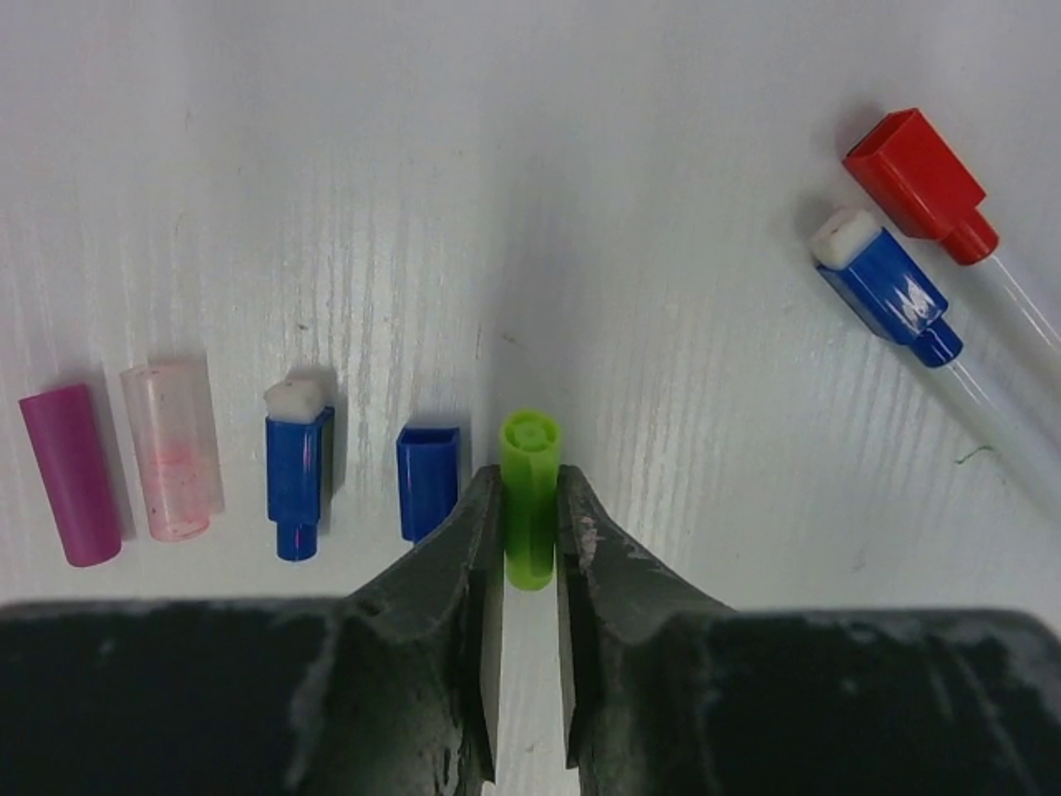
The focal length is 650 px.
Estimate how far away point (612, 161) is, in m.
0.133
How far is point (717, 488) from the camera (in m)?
0.155
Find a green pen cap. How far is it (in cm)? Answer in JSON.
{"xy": [531, 450], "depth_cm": 12.7}
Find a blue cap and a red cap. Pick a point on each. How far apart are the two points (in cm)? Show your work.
Blue cap: pixel (887, 287), depth ≈ 13.2 cm
Red cap: pixel (915, 181), depth ≈ 12.6 cm
Offset across the image ≈ 2.0 cm
Depth offset = 13.2 - 12.6 = 0.6 cm
Straight-line distance = √(offset across the image² + depth offset²) = √(2.0² + 0.6²) = 2.1 cm
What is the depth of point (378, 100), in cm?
12.8
